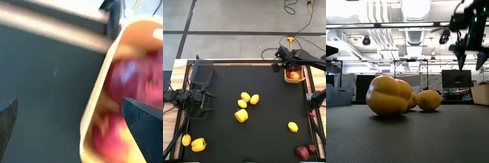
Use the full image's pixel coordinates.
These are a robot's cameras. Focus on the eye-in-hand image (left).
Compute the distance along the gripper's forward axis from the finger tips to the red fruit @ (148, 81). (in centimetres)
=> about 10.5 cm
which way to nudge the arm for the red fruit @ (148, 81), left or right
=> right
